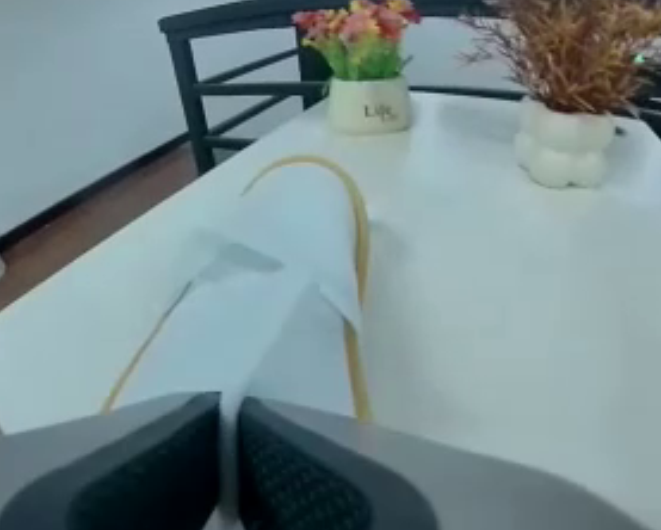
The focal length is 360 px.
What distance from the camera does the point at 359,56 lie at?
1.591 feet

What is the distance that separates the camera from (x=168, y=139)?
2.775m

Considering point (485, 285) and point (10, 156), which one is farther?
point (10, 156)

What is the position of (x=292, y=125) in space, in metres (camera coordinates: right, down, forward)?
(-0.061, -0.244, 0.601)

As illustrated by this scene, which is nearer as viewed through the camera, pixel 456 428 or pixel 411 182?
pixel 456 428

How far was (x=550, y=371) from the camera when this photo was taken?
225 mm

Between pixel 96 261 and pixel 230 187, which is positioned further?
pixel 230 187

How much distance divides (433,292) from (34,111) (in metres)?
2.492

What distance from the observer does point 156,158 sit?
2.703 m

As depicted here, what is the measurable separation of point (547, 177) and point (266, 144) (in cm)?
38.6

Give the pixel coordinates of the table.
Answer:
(602, 328)

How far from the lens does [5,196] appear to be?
160.3 centimetres

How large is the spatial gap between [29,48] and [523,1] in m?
2.499

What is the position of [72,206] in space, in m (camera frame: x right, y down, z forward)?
(-1.785, -0.381, 2.072)

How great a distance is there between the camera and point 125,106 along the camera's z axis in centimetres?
226.0

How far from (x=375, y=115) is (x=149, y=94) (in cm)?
267.5

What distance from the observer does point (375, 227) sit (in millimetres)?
350

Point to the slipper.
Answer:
(256, 309)

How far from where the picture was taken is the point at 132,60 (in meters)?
2.174
